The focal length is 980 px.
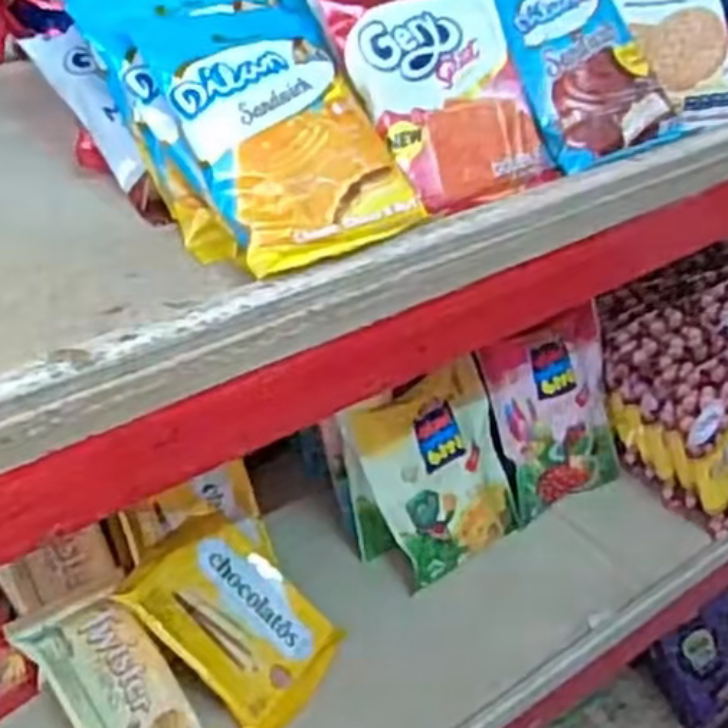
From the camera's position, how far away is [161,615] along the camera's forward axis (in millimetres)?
619

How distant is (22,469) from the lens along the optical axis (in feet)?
0.924

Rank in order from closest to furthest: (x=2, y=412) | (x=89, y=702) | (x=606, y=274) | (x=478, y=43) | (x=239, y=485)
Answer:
(x=2, y=412) → (x=478, y=43) → (x=606, y=274) → (x=89, y=702) → (x=239, y=485)

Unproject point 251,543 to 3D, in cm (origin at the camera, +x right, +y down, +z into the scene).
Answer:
(-7.7, 12.3, 67.4)

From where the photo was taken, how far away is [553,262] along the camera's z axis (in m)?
0.393

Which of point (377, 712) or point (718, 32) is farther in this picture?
point (377, 712)

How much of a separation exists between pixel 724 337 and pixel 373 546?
33.2cm

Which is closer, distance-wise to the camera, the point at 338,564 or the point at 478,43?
the point at 478,43

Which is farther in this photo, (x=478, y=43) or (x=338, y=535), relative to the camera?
(x=338, y=535)

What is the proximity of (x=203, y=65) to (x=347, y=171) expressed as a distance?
0.059 meters

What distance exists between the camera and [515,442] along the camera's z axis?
75.1 centimetres

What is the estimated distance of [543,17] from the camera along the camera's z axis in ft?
1.332

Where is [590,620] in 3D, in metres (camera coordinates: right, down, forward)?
(0.163, 0.185, 0.697)

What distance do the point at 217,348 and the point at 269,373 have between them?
26mm

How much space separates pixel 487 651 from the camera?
26.35 inches

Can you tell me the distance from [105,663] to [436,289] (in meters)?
0.385

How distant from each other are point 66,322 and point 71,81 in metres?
0.115

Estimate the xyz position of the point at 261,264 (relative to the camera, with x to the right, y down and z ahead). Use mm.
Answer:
(-33, -32, 314)

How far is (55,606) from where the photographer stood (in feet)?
2.086

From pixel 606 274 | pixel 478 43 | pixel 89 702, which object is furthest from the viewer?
pixel 89 702

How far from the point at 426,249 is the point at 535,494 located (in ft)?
1.506

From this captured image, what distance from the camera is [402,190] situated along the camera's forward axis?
1.114 feet

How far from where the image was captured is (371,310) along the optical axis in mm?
335
